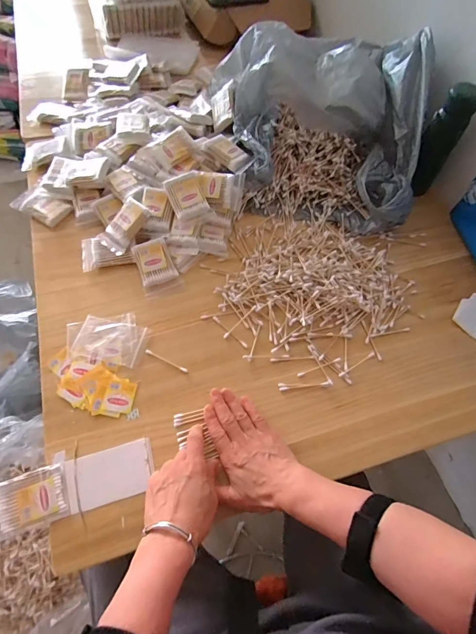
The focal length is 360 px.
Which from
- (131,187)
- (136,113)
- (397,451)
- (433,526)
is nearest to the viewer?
(433,526)

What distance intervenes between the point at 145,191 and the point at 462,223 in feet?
1.756

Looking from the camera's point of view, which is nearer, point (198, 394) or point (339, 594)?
point (339, 594)

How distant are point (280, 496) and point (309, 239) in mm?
401

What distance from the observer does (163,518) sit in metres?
0.368

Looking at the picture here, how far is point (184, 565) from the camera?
1.099 ft

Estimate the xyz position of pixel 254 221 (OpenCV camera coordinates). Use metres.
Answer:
(0.029, -0.170, 0.646)

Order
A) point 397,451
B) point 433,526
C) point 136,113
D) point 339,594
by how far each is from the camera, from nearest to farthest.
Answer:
point 433,526, point 339,594, point 397,451, point 136,113

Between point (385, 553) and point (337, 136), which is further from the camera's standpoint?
point (337, 136)

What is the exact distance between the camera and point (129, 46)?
883 mm

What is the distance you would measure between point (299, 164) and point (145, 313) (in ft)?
1.249

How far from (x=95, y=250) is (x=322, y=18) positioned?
80.7 centimetres

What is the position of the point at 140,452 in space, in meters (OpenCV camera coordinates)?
(-0.122, 0.170, 0.458)

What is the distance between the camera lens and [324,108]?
0.616 metres

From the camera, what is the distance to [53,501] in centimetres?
42.3

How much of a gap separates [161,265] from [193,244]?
61 mm

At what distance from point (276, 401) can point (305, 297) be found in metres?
0.167

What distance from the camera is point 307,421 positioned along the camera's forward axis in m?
0.486

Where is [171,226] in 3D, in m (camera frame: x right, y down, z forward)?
(-0.107, -0.145, 0.587)

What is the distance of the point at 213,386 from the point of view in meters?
0.506

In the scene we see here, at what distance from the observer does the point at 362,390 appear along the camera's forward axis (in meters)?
0.507

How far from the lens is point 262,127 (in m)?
0.630

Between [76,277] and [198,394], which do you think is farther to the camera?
[76,277]
